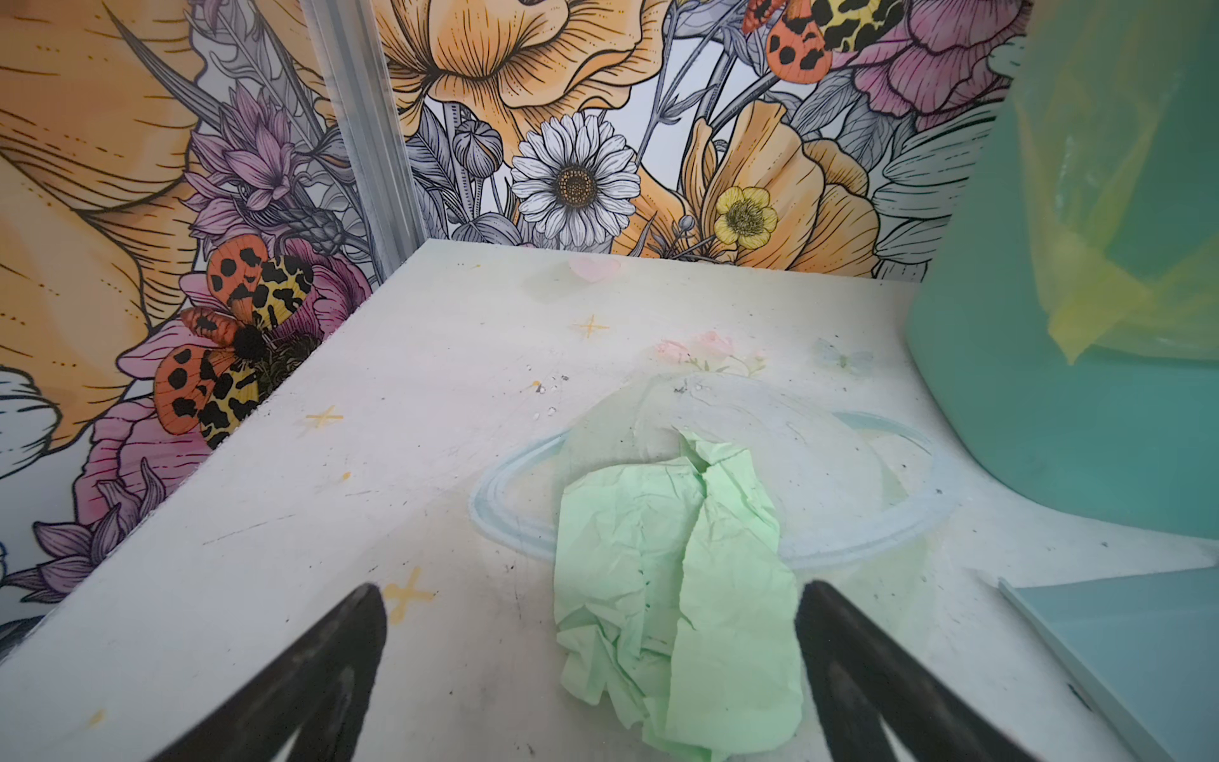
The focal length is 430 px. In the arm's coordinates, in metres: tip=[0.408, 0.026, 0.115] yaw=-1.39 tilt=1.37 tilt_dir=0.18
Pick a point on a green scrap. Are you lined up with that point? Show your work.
Green scrap: pixel (674, 595)
Spot straight below the gripper: (588, 751)
Error right in the image ≈ 0.040 m
Error up in the image ≈ 0.052 m
Image right, in the arm's axes = (cos(yaw), sin(yaw)) = (cos(-1.39), sin(-1.39)) = (0.180, -0.984)
Image up, in the arm's axes = (-sin(yaw), cos(yaw)) = (0.984, 0.180)
Move = error right × image right + error up × image up = 0.040 × (0.180, -0.984) + 0.052 × (0.984, 0.180) = (0.058, -0.030) m
New position = tip + move = (0.408, 0.026) + (0.058, -0.030) = (0.466, -0.004) m
Length of the move = √(0.058² + (-0.030)²) = 0.065 m
Lined up (within 0.02 m)? 0.065 ≥ 0.02, so no
